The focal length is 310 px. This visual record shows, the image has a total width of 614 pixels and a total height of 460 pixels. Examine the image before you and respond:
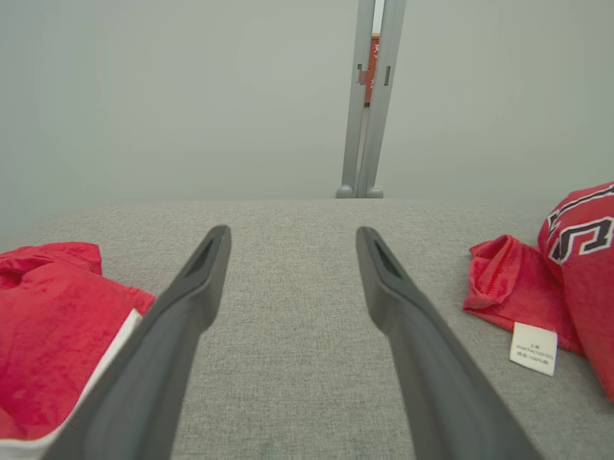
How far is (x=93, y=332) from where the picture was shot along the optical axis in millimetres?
160

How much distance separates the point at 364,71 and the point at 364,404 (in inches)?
23.69

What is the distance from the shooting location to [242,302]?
24.7 cm

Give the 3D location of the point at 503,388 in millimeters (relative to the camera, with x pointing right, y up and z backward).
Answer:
(120, -97, -201)

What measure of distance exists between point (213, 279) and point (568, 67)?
847 mm

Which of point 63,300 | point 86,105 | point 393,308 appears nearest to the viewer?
point 393,308

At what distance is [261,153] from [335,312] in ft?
1.687

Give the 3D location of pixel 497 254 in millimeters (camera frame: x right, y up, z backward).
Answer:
(148, -19, -255)

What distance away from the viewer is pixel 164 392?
0.060m

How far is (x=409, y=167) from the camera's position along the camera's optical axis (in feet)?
2.390

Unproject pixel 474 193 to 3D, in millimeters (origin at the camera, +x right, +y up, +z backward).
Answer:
(398, 87, -775)

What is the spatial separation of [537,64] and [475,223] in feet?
1.591

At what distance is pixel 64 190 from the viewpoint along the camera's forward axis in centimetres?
67.5

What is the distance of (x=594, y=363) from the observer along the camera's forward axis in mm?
204

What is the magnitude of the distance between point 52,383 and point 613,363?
30.9 cm

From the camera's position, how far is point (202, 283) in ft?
0.253

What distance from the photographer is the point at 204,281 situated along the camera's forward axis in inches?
3.07

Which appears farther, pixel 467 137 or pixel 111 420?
pixel 467 137

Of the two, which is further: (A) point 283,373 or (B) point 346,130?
(B) point 346,130

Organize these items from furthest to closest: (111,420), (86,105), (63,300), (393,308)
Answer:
(86,105) > (63,300) > (393,308) > (111,420)

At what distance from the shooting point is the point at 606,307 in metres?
0.201

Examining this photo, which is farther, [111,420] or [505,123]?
[505,123]

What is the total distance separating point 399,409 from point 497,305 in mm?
110
